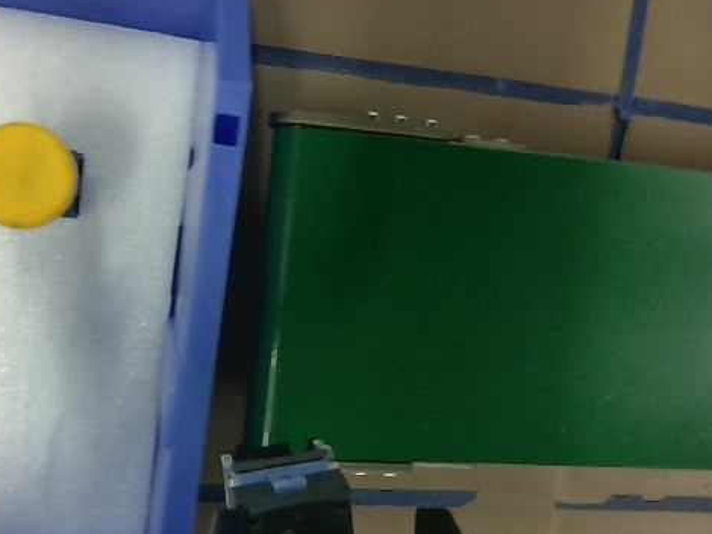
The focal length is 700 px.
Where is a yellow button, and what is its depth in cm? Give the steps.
Pixel: (20, 173)
Endpoints: (22, 123), (22, 228)
Span in the image = 228 - 123 = 105 px
Physical span ~ 3.8 cm
Distance from the camera = focal length * physical span / span in the image = 700 * 3.8 / 105 = 25.3 cm
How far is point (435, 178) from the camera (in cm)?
31.9
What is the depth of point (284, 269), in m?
0.31
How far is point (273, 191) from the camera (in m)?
0.32
